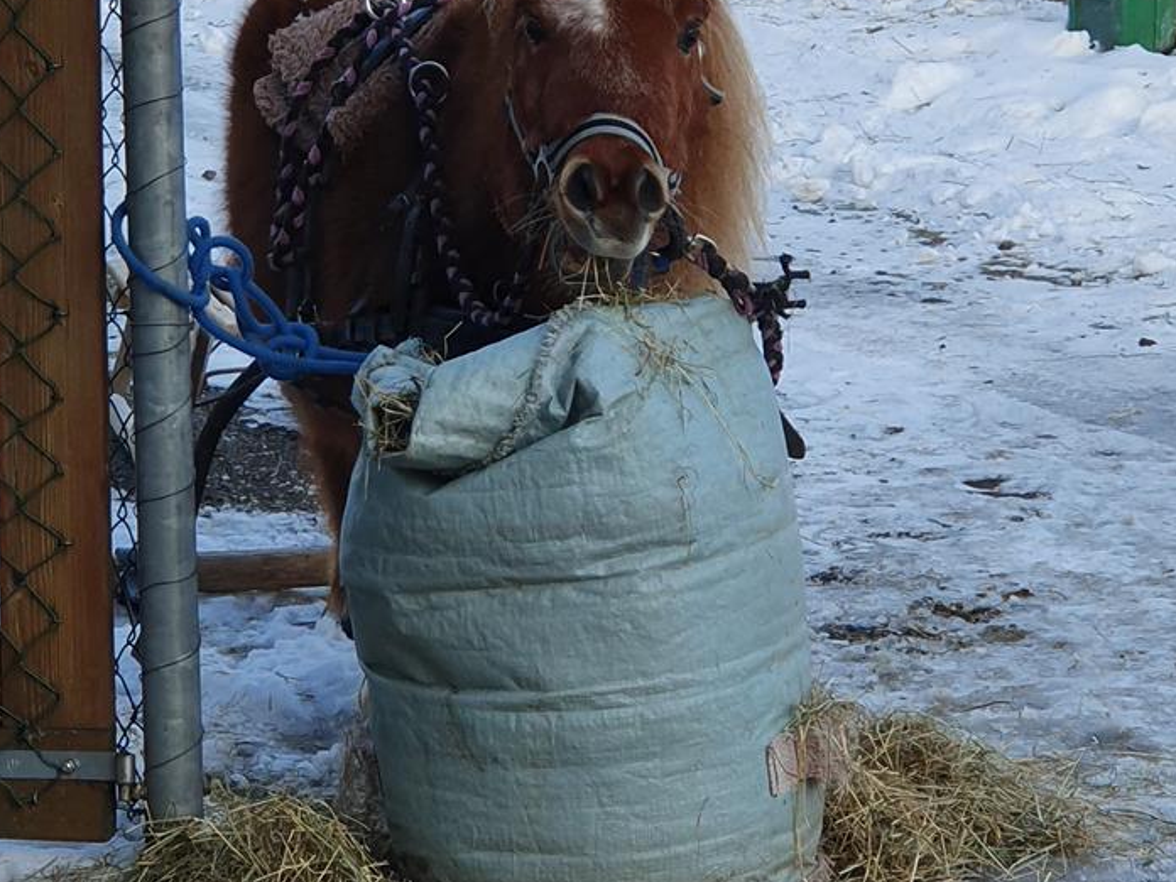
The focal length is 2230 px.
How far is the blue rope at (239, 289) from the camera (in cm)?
332.2
